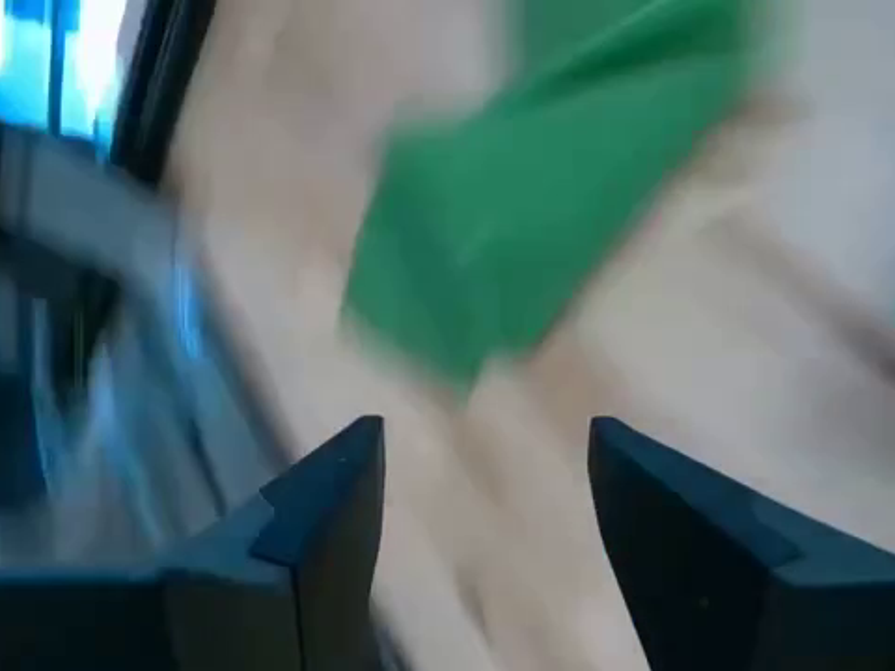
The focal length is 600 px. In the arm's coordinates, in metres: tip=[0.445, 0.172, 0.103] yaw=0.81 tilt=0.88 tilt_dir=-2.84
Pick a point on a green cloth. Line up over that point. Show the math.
Green cloth: at (517, 187)
Where the gripper would land: (726, 406)
Offset right in the picture ≈ -0.065 m
Offset up in the picture ≈ 0.075 m
Picture right, in the arm's axes = (cos(yaw), sin(yaw)) = (cos(0.81), sin(0.81)) = (0.689, 0.724)
Picture up, in the arm's axes = (-sin(yaw), cos(yaw)) = (-0.724, 0.689)
Move = offset right × picture right + offset up × picture up = -0.065 × (0.689, 0.724) + 0.075 × (-0.724, 0.689) = (-0.099, 0.005) m
Target = tip + move = (0.445, 0.172) + (-0.099, 0.005) = (0.346, 0.177) m
Length of the move = √((-0.099)² + 0.005²) = 0.099 m
Lined up to begin with (within 0.02 m)? 0.099 ≥ 0.02, so no
